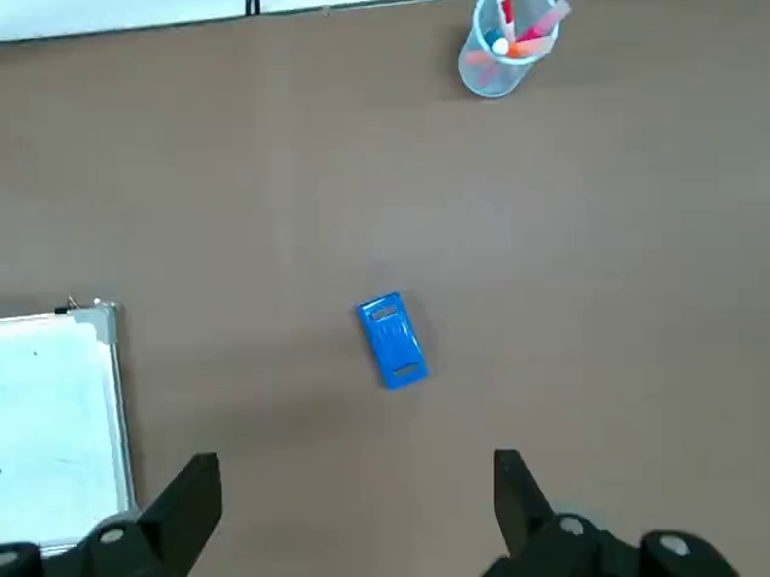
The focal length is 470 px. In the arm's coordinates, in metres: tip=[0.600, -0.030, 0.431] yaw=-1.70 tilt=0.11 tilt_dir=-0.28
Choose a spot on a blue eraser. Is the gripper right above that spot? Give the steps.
Blue eraser: pixel (383, 317)
Where the gripper would land: (374, 336)
Error right in the picture ≈ 0.010 m
Error up in the picture ≈ 0.022 m
Picture right, in the arm's axes = (cos(yaw), sin(yaw)) = (cos(-1.70), sin(-1.70)) = (-0.129, -0.992)
Picture up, in the arm's axes = (-sin(yaw), cos(yaw)) = (0.992, -0.129)
Move = error right × picture right + error up × picture up = 0.010 × (-0.129, -0.992) + 0.022 × (0.992, -0.129) = (0.021, -0.013) m
Goal = tip + move = (0.600, -0.030) + (0.021, -0.013) = (0.621, -0.043) m
Distance to move = √(0.021² + (-0.013)²) = 0.025 m
Lined up (within 0.02 m)? 0.025 ≥ 0.02, so no
